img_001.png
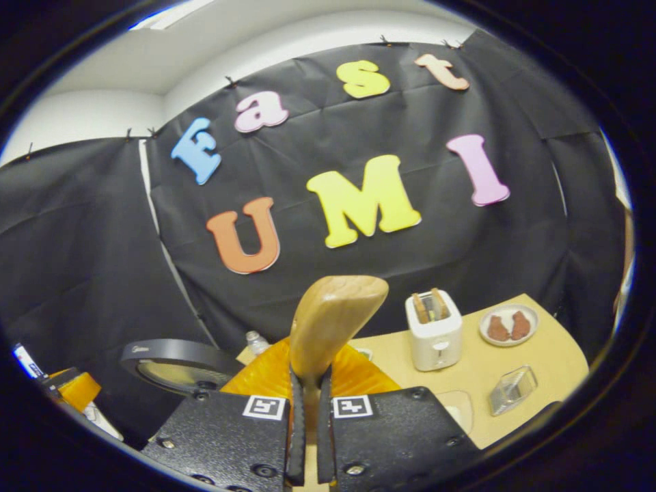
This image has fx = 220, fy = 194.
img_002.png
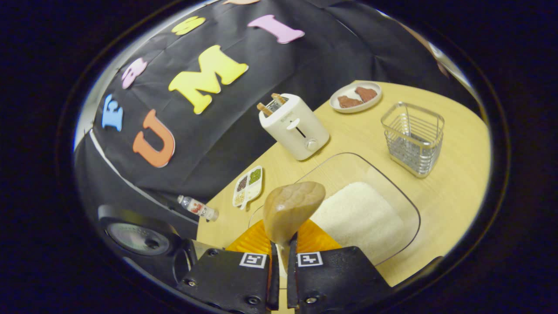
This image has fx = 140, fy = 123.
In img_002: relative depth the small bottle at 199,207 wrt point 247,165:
-27.7 centimetres
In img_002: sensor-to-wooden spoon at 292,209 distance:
7.5 centimetres
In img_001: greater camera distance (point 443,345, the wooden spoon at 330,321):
Point 443,345
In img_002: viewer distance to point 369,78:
58.1 centimetres
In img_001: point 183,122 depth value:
71.7 centimetres
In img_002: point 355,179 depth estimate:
25.0 centimetres
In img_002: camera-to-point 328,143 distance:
38.2 centimetres
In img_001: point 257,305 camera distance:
85.0 centimetres
